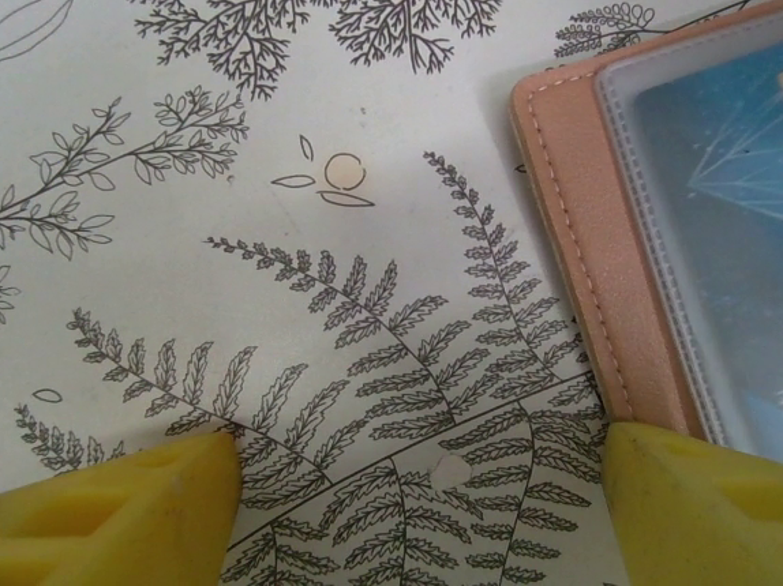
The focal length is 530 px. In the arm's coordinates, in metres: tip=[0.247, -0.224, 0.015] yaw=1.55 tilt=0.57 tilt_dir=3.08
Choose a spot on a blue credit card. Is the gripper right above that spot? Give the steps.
Blue credit card: pixel (741, 135)
Spot straight below the gripper: (421, 451)
Error right in the image ≈ 0.055 m
Error up in the image ≈ 0.054 m
Image right, in the arm's axes = (cos(yaw), sin(yaw)) = (cos(1.55), sin(1.55)) = (0.021, 1.000)
Image up, in the arm's axes = (-sin(yaw), cos(yaw)) = (-1.000, 0.021)
Move = error right · image right + error up · image up = 0.055 · (0.021, 1.000) + 0.054 · (-1.000, 0.021) = (-0.053, 0.056) m
Goal = tip + move = (0.247, -0.224) + (-0.053, 0.056) = (0.194, -0.168) m
Distance to move = √((-0.053)² + 0.056²) = 0.077 m
Lined up (within 0.02 m)? 0.077 ≥ 0.02, so no
